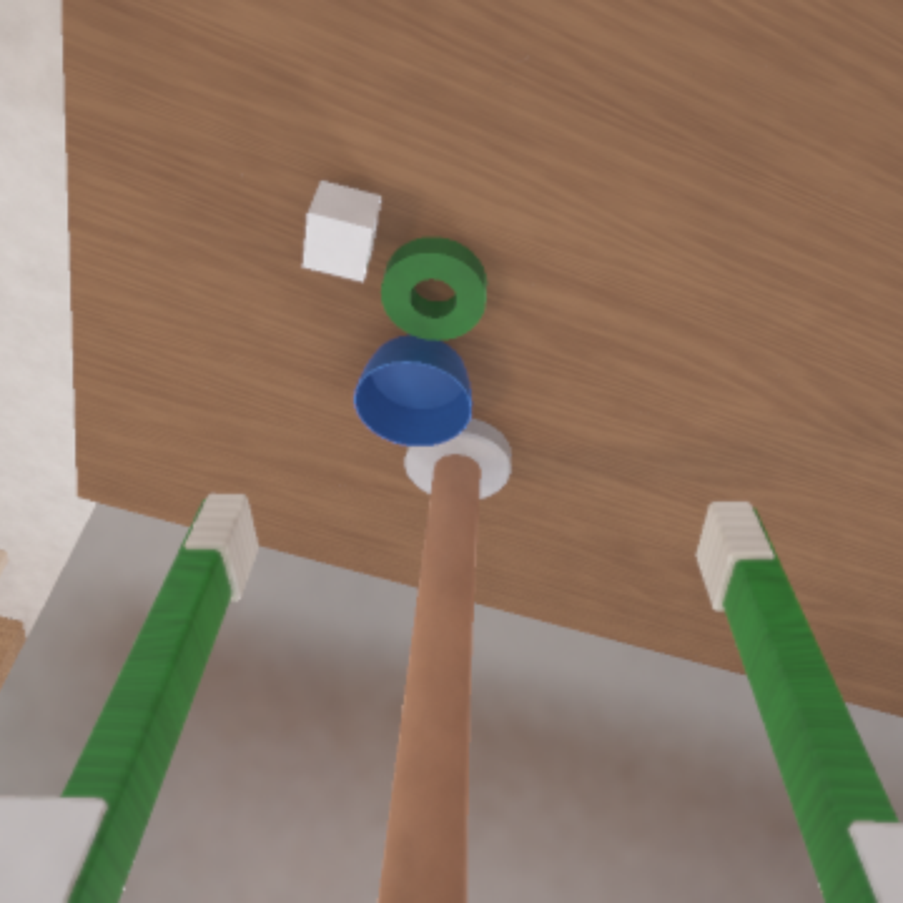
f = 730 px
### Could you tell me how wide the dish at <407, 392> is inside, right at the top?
3 in

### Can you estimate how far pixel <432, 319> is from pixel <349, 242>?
3 in

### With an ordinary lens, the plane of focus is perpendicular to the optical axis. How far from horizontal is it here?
48 degrees

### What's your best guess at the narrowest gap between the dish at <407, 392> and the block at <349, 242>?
3 in

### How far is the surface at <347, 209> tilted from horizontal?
89 degrees

